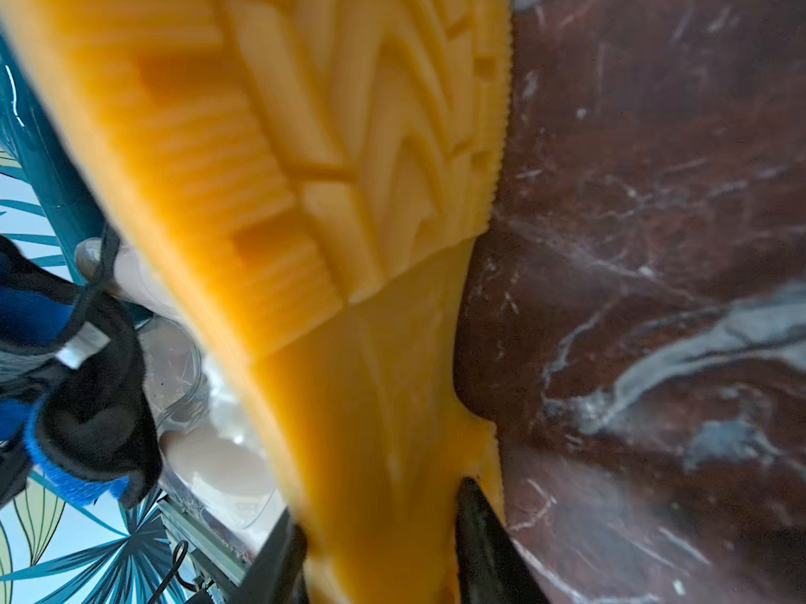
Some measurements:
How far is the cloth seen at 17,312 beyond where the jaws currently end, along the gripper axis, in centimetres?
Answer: 11.4
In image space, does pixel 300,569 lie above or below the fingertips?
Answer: below
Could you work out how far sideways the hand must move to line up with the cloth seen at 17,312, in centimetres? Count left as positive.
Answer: 21.2
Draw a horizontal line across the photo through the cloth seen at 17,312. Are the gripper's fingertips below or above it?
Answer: below
